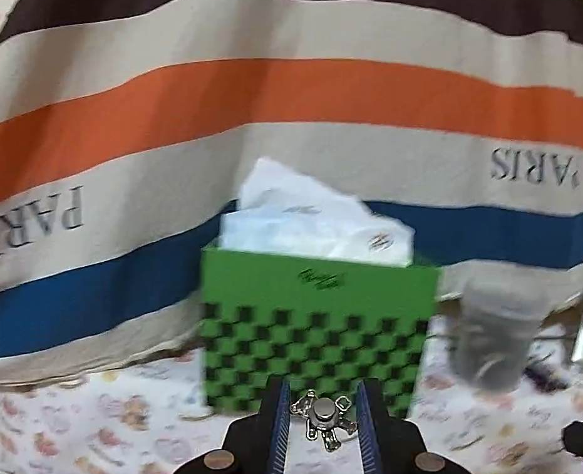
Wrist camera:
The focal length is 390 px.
(1) Estimate how far from the lens the spot at (471, 297) is. Reply in plain English.
Solution: 34.2 cm from the camera.
(2) Could you estimate how far the spot at (173, 250) is from the camera? Reply in plain English.
Solution: I'd say 31.8 cm.
(3) The spot at (272, 260) is how far from the camera? Reply in plain English.
Solution: Around 26.4 cm.
(4) Is the spot at (496, 149) nearer to the camera than the spot at (399, 365), or the other way round? Reply in plain English.
Solution: The spot at (399, 365), by the look of it.
(5) i need the depth for the spot at (411, 55)
Reply in plain English.
Solution: The camera is 33.5 cm from the spot at (411, 55).
(6) Can you tell how far the spot at (359, 14) is from the camera? Reply in plain English.
Solution: The spot at (359, 14) sits about 32.7 cm away.
